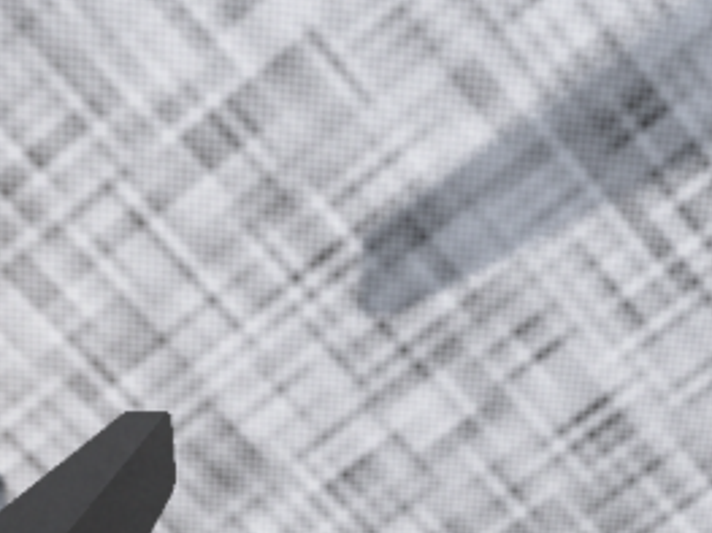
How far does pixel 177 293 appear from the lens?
0.626ft

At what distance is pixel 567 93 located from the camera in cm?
17.0

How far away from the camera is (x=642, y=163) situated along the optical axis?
17.2cm

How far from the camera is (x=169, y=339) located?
0.194 meters

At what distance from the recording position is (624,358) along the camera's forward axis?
183mm

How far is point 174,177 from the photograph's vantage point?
0.605 ft
